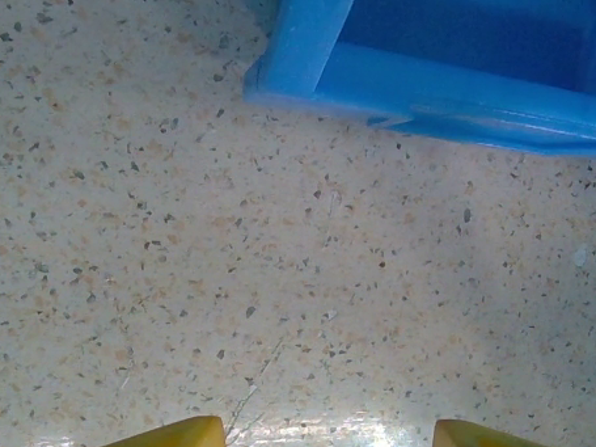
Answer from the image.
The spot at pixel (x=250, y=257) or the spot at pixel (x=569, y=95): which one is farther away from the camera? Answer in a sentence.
That would be the spot at pixel (x=250, y=257).
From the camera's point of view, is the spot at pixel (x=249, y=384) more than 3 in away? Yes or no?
yes
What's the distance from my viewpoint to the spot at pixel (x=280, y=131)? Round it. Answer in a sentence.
The depth is 7 in.
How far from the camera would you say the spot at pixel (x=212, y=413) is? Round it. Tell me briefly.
Roughly 7 in.
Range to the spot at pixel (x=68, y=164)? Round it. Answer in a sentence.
It's 7 in away.
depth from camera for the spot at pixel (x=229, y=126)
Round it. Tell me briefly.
Roughly 7 in.
